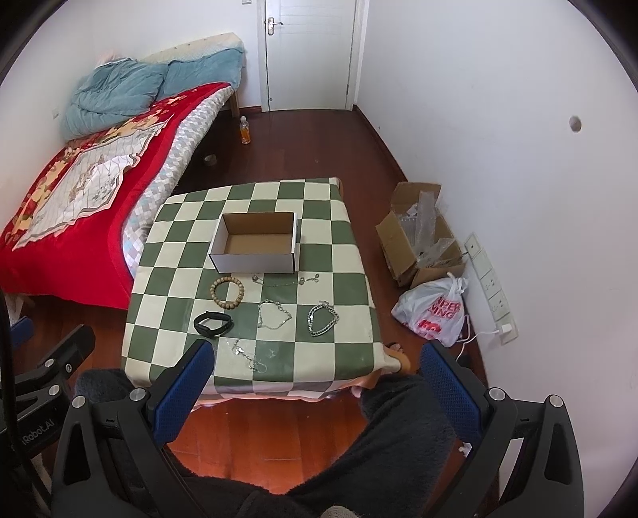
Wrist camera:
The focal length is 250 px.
> How far away from the viewer does the green-and-cream checkered table seen at (351,263) sit?
[A] 122cm
[B] 82cm
[C] 55cm
[D] 37cm
[C]
> Distance from camera: which is greater, the bottle seen at (245,131) or the plastic bag seen at (436,314)?
[A] the plastic bag
[B] the bottle
[B]
> How far away does the open white cardboard box seen at (255,245) sit from the point where this was shot?
[A] 100cm
[B] 32cm
[C] 57cm
[D] 18cm
[C]
> Farther one, the cardboard carton seen at (422,235) or the surface at (265,130)?
[A] the cardboard carton seen at (422,235)
[B] the surface at (265,130)
[B]
> Where along the depth axis is the surface at (259,297), counting from the camera?
[A] 30cm
[B] 49cm
[B]
